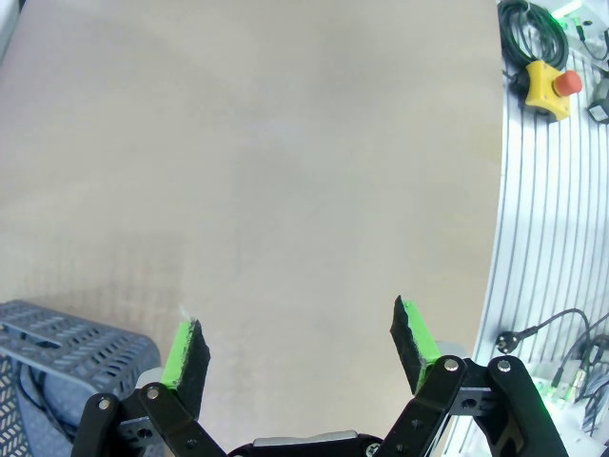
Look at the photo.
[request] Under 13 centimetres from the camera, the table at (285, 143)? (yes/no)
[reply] no
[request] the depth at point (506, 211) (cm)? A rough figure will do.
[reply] 46 centimetres
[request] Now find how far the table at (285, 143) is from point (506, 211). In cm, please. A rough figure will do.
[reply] 37 centimetres
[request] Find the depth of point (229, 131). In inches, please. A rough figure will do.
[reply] 11 inches
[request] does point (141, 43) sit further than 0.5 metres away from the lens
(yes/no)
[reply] no
